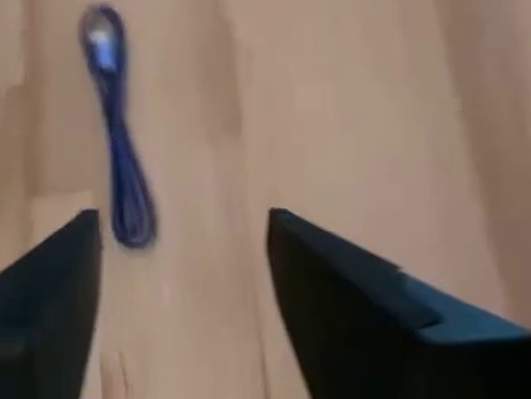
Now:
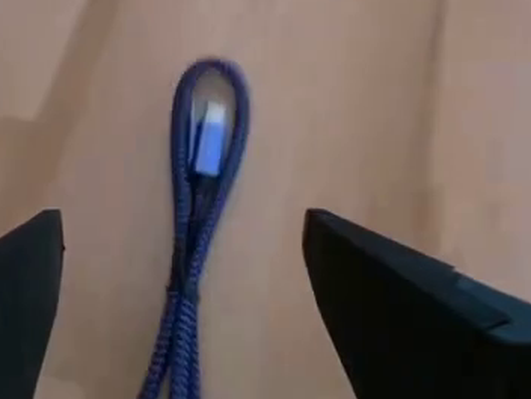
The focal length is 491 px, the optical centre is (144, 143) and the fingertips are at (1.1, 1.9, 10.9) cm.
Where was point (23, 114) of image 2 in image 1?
[17, 80]
